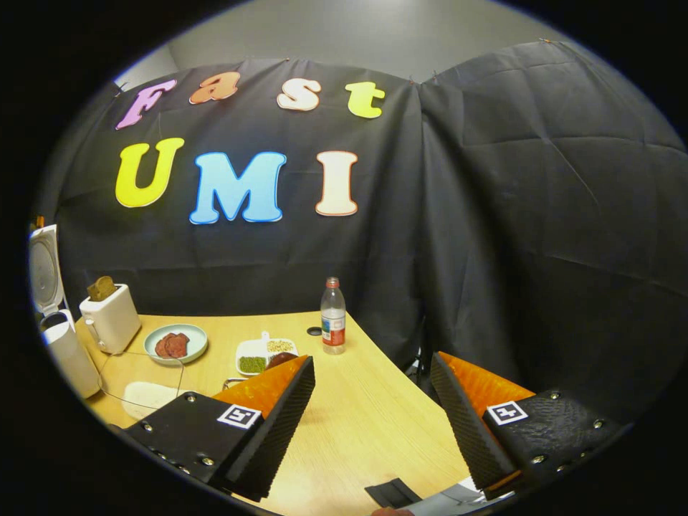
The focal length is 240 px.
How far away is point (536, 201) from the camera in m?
0.449

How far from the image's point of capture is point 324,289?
90.2 centimetres

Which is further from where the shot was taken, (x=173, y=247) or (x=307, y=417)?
(x=173, y=247)

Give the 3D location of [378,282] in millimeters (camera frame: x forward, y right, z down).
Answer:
(908, 135, 109)

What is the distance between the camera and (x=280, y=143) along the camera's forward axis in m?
0.786

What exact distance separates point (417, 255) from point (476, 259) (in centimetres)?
25.3

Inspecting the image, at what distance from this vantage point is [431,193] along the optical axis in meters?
0.798

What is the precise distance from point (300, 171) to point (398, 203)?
16.24 inches

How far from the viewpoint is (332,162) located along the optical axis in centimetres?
84.9

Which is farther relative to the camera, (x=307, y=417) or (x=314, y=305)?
(x=314, y=305)

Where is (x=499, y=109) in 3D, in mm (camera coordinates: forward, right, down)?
(493, 512, -597)

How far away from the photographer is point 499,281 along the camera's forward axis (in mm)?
588

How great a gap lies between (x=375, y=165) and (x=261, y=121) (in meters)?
0.534

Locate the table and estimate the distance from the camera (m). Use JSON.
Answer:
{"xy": [369, 423], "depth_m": 0.313}

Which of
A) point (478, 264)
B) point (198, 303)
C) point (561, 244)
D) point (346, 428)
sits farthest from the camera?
point (198, 303)

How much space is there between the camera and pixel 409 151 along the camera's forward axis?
86.8 cm

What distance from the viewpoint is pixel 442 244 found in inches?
29.40

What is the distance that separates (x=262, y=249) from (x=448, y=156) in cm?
81.8
